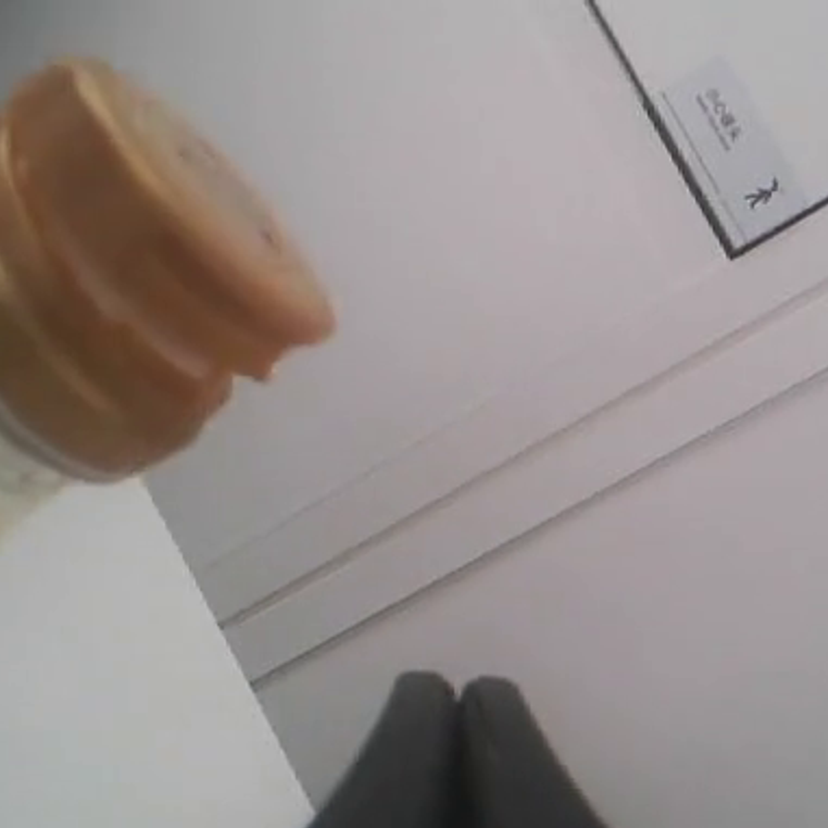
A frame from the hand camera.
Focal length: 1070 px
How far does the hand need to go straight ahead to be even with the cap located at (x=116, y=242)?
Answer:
0.9 cm
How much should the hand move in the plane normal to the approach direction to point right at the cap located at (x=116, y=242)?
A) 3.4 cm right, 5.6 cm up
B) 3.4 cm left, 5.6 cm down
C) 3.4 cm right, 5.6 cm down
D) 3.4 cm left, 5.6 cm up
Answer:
D
